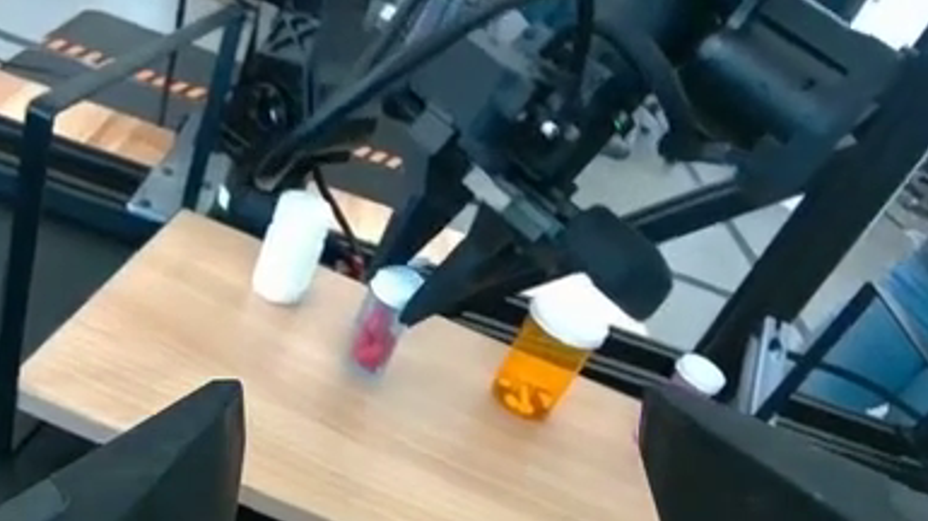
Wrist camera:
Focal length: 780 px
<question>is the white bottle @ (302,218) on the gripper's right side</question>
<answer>nope</answer>
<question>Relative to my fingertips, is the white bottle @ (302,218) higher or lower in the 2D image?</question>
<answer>higher</answer>
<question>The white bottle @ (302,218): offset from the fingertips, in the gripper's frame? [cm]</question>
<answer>5.3 left / 6.5 down / 33.2 forward</answer>
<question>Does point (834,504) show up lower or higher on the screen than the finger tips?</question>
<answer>lower</answer>
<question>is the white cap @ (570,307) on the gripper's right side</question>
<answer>yep</answer>
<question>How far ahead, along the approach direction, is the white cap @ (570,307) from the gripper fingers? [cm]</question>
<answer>31.3</answer>
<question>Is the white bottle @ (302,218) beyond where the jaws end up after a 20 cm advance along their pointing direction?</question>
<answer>yep</answer>
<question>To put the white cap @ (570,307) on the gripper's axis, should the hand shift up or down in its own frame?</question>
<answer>down</answer>
